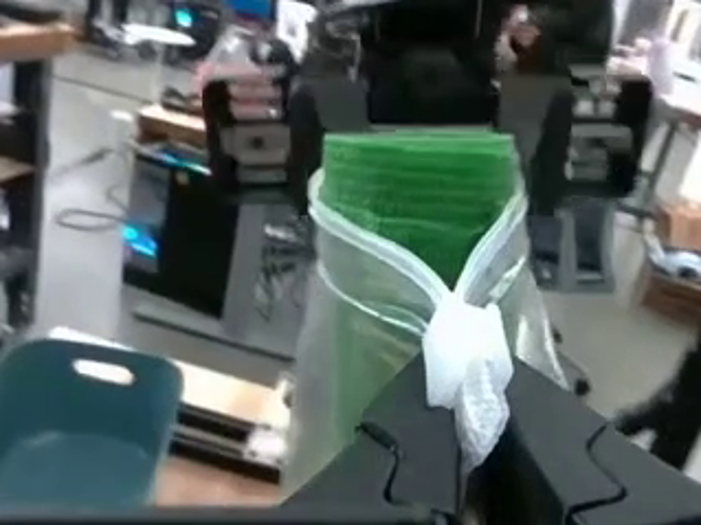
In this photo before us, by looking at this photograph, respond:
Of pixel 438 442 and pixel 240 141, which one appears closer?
pixel 438 442

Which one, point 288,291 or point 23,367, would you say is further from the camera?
point 288,291

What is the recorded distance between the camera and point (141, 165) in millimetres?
2752

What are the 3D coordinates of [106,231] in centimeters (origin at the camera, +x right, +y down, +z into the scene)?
(-109.6, -14.0, 329.5)

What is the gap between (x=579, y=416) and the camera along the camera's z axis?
0.076 metres

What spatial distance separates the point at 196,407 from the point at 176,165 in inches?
73.58

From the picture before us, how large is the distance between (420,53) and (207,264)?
2.496 meters

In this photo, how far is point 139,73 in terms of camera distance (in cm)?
588.8

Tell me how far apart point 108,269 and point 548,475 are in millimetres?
3068

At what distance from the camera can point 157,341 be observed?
8.411 ft

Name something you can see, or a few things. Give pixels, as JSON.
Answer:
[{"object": "clear bag", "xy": [462, 374]}]

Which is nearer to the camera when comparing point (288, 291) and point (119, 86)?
point (288, 291)

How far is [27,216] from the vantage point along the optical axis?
2013mm

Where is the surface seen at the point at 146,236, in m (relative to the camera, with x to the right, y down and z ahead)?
(-0.791, -0.104, 2.834)

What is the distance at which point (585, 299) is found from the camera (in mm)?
3840

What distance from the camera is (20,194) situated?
6.488 ft

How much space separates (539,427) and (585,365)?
3.235 metres

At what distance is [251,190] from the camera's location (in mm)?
319
